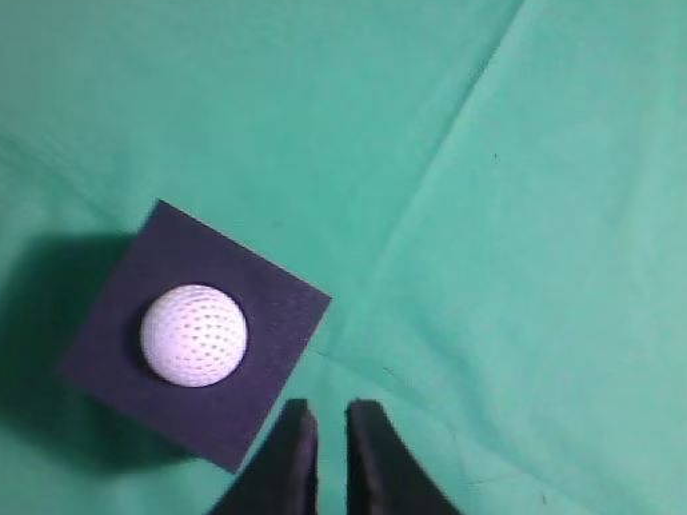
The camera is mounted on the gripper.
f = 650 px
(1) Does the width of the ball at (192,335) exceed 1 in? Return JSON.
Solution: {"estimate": true}
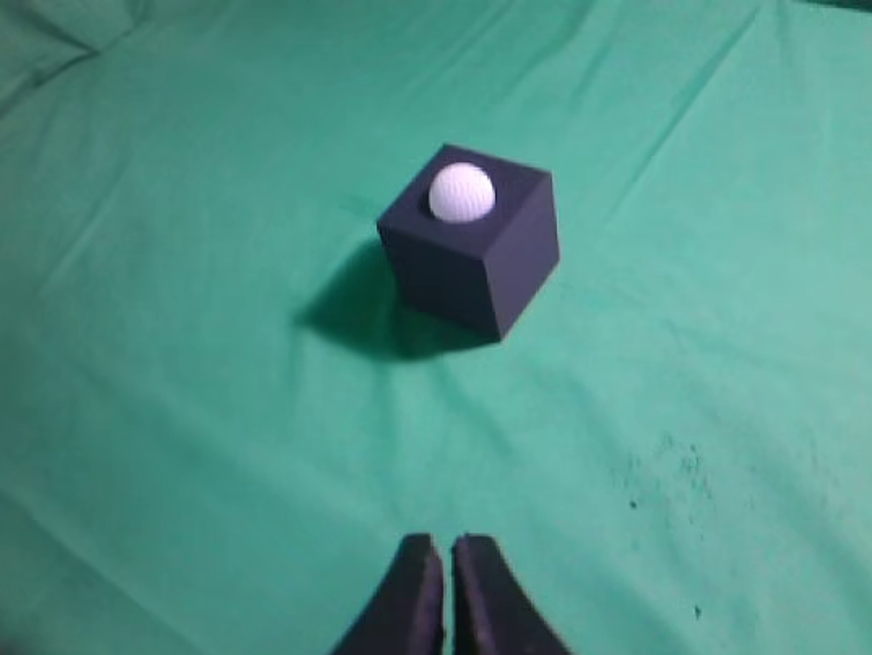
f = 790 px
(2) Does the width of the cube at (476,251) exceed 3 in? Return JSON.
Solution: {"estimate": true}
